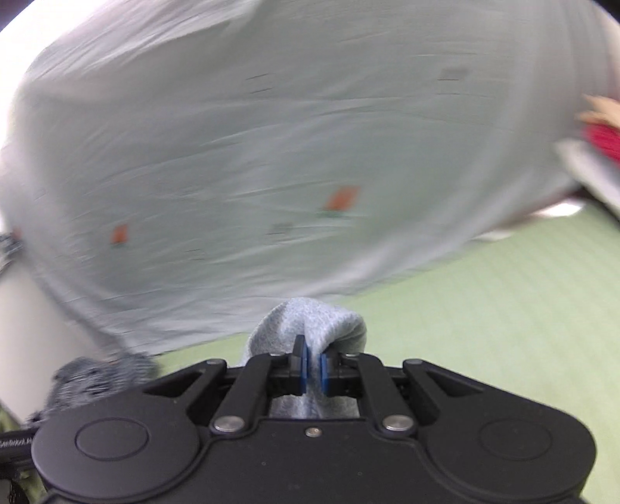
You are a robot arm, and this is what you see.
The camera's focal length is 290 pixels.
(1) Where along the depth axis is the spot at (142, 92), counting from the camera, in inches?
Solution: 14.3 inches
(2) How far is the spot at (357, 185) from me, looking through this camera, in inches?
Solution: 19.0 inches
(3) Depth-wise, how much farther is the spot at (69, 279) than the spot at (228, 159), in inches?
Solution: 5.1 inches
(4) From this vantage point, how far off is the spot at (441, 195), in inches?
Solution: 19.4 inches
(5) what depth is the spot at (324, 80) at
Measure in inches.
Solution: 14.8 inches
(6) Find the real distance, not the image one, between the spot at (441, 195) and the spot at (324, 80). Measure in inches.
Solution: 11.5 inches
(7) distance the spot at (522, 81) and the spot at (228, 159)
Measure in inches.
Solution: 22.2 inches
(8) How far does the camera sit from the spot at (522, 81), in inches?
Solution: 13.5 inches
